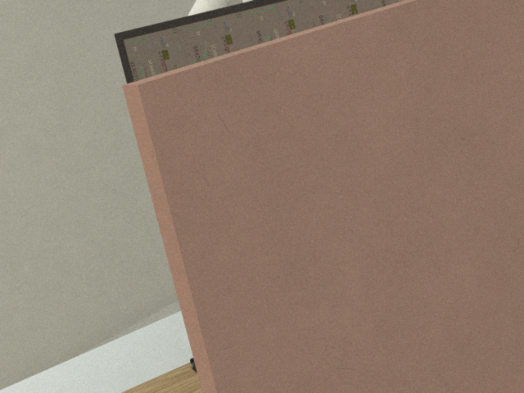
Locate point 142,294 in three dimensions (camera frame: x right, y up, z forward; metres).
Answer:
(-0.468, -0.384, 4.268)

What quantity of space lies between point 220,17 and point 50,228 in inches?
110.36

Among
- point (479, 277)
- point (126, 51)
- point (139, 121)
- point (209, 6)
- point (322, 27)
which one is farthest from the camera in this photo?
point (209, 6)

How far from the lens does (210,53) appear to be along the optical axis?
1.268m

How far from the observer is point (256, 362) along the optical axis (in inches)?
27.63

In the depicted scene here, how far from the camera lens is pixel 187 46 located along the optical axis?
126.4 centimetres

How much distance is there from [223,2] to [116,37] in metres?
0.302

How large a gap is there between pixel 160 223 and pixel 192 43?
620mm

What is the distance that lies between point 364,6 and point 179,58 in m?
0.225

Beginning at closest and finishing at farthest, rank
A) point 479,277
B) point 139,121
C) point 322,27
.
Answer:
point 139,121
point 322,27
point 479,277

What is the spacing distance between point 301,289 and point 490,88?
219 mm

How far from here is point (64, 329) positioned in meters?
3.991

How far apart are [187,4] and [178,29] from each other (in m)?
3.258

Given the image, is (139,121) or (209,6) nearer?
(139,121)

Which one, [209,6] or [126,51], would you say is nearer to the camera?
[126,51]

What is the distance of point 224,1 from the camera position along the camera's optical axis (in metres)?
1.516

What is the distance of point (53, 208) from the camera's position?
396.2cm

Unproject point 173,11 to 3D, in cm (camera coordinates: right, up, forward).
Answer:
(-35.6, 74.8, 440.2)

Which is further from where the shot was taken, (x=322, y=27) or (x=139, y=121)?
(x=322, y=27)

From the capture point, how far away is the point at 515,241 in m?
0.830

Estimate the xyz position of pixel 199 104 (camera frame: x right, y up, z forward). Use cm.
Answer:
(-3.8, 5.6, 66.5)

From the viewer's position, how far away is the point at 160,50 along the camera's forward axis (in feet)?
4.139

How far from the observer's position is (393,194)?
0.758 metres
